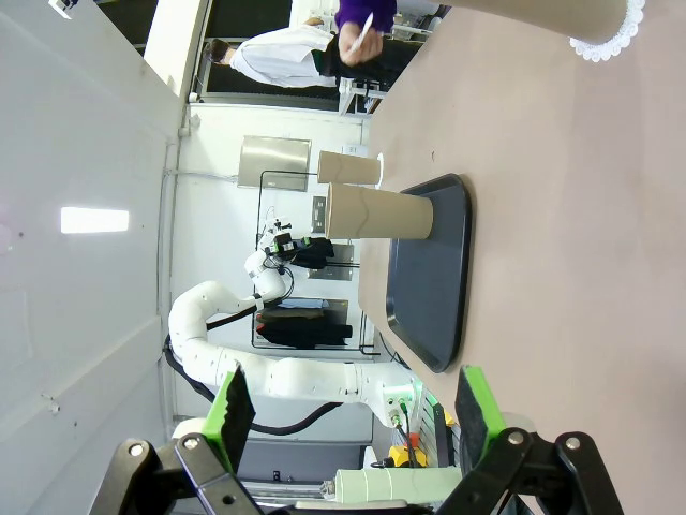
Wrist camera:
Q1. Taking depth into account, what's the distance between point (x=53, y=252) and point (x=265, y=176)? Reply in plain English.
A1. It's about 2.60 meters.

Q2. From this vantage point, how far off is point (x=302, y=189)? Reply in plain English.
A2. Close to 4.31 meters.

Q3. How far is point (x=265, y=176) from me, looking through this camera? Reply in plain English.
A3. Roughly 4.25 meters from the viewpoint.

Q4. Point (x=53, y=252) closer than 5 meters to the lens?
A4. yes

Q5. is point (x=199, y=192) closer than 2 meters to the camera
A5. no

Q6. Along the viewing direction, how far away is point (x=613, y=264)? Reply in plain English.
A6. Roughly 0.22 meters.

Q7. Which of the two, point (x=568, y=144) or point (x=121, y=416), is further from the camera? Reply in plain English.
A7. Point (x=121, y=416), it's more distant.

